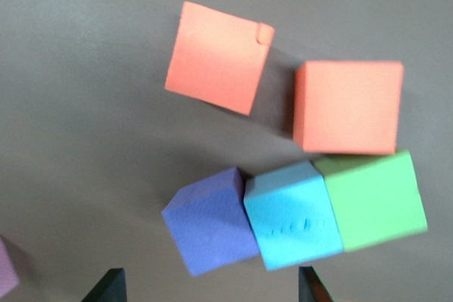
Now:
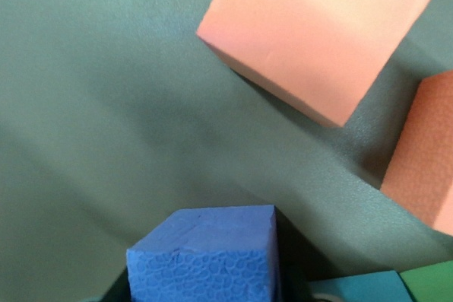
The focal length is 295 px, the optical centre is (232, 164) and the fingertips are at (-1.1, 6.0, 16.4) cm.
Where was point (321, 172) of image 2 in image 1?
[257, 139]
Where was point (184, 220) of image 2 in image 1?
[186, 190]
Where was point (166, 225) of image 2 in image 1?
[177, 196]
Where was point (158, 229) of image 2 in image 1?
[174, 198]
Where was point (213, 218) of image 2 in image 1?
[202, 184]
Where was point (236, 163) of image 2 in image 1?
[207, 149]
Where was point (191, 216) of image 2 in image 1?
[190, 187]
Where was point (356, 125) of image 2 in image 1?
[268, 106]
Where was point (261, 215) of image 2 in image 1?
[228, 173]
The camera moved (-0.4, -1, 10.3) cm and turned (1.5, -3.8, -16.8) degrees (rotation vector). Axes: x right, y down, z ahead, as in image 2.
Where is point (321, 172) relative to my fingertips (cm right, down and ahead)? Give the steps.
Match in image 1: (257, 139)
Lens distortion: small
Without the rotation = (257, 139) rotated by (-1.5, 3.8, 16.8) degrees = (282, 158)
Disparity in x = 282 - 321 = -39 px
Pixels from centre = 282 - 232 = 50 px
Depth = (focal length * move right - pixels from centre * move ahead) / disparity = (295 * (-0.4) - 50 * 10.3) / (-39) = (-118 - 515) / (-39) = -633 / (-39) = 16.2 cm
Right of the camera = (x - centre x) * depth / focal length = (321 - 232) * 16.2 / 295 = 4.9 cm
Down from the camera = (y - centre y) * depth / focal length = (172 - 164) * 16.2 / 295 = 0.4 cm
From the fingertips = (right, down, depth) - fingertips = (4.9, 0.4, 16.2) - (-1.1, 6.0, 16.4) = (6.0, -5.6, -0.2) cm
Between the fingers? no
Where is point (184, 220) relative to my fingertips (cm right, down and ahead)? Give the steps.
Match in image 1: (186, 190)
Lens distortion: small
Without the rotation = (186, 190) rotated by (-1.5, 3.8, 16.8) degrees = (199, 186)
Disparity in y = 186 - 220 = -34 px
Pixels from centre = 186 - 164 = 22 px
Depth = (focal length * move down - pixels from centre * move ahead) / disparity = (295 * (-1) - 22 * 10.3) / (-34) = (-295 - 226.6) / (-34) = -521.6 / (-34) = 15.3 cm
Right of the camera = (x - centre x) * depth / focal length = (184 - 232) * 15.3 / 295 = -2.5 cm
Down from the camera = (y - centre y) * depth / focal length = (220 - 164) * 15.3 / 295 = 2.9 cm
From the fingertips = (right, down, depth) - fingertips = (-2.5, 2.9, 15.3) - (-1.1, 6.0, 16.4) = (-1.4, -3.1, -1.1) cm
Between the fingers? no
